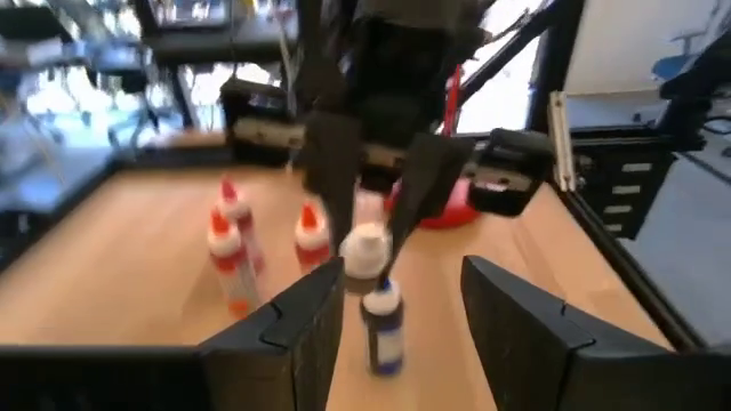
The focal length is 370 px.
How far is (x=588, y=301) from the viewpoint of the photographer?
373 millimetres

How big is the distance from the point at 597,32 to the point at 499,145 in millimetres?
3094

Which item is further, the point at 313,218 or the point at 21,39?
the point at 21,39

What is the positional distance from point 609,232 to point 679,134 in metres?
0.331

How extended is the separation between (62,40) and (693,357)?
97.83 inches

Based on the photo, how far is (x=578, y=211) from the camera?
1.620 ft

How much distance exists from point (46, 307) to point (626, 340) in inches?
20.80

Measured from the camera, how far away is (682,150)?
624 millimetres

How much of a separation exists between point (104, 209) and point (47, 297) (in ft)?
0.598

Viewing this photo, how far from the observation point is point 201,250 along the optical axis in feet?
1.544

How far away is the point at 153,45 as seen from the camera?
0.863 metres

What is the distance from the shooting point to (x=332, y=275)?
9.0cm

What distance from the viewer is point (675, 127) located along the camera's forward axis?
636mm

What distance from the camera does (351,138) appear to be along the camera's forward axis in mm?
183

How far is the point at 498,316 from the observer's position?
89 mm

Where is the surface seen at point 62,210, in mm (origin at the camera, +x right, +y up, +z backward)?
(-444, -1, -530)

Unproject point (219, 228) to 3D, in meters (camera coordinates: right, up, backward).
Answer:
(-0.134, -0.017, -0.332)

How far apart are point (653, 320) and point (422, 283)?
0.226 m

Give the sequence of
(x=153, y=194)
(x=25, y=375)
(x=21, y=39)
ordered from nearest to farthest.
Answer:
(x=25, y=375) < (x=153, y=194) < (x=21, y=39)

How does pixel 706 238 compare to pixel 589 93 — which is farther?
pixel 589 93

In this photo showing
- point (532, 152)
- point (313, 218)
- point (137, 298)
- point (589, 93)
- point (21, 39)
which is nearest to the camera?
point (532, 152)

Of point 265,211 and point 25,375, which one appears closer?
point 25,375

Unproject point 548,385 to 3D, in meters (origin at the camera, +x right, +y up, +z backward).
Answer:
(0.034, -0.033, -0.069)
